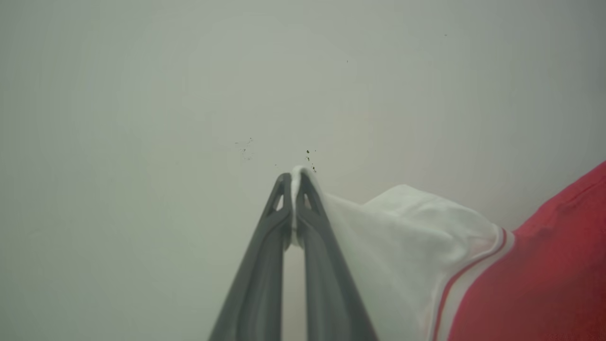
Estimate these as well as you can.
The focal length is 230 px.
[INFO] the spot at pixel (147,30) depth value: 29 cm
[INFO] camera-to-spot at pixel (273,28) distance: 31 cm
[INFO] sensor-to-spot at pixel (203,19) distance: 30 cm
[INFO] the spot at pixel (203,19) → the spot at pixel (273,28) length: 9 cm
